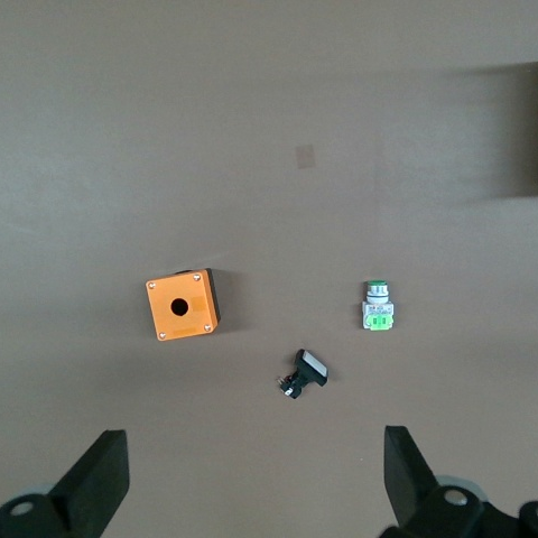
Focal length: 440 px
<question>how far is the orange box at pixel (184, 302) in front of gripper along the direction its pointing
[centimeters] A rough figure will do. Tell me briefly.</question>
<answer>About 38 cm, forward only.</answer>
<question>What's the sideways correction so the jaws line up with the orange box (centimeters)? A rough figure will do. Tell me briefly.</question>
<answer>Best guess: 12 cm left.</answer>
